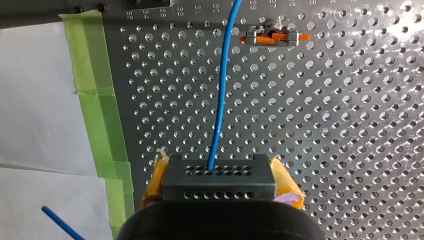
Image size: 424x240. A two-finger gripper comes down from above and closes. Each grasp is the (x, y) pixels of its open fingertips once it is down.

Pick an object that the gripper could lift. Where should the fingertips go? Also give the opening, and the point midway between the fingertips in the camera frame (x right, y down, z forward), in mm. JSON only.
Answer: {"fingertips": [[266, 60], [269, 11]], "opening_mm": 31, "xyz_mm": [36, -61, 200]}

